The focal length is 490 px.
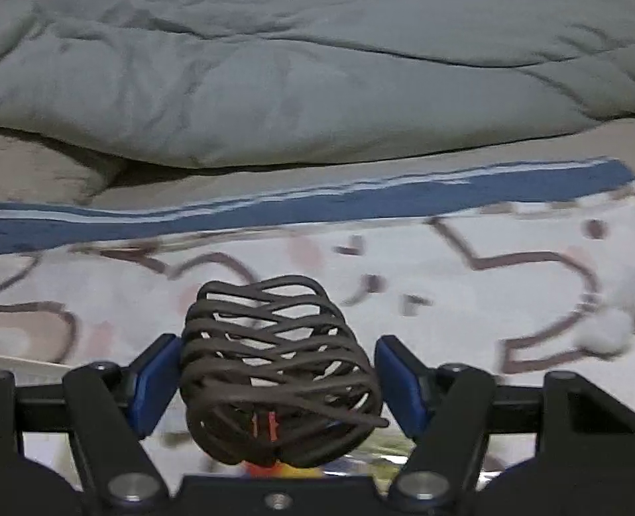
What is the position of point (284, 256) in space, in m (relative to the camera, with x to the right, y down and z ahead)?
(-0.030, -0.001, 0.448)

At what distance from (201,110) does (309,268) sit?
290mm

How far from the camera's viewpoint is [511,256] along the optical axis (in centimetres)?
43.6

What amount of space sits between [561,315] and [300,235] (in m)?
0.247

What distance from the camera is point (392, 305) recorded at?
1.354 ft

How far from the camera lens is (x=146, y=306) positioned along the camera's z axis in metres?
0.435

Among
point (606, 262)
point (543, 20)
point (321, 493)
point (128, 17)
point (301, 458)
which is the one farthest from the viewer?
point (128, 17)

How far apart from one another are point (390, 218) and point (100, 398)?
0.409 meters

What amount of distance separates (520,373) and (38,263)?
49.0 centimetres

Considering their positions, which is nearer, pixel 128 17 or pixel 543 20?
pixel 543 20

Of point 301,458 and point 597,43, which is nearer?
point 301,458

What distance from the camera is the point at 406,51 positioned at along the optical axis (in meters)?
0.606

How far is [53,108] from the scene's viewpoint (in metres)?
0.544

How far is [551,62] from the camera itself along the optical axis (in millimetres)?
593

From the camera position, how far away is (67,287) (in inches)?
18.07

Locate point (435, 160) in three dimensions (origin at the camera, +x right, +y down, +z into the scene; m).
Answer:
(0.150, -0.122, 0.609)

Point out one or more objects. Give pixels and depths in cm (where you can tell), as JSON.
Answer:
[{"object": "white fluff ball", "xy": [617, 326], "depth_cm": 33.3}, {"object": "brown coiled hair tie", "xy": [279, 373]}, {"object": "patterned blanket", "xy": [504, 280], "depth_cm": 42.0}]

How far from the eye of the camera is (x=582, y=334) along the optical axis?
35.5 cm
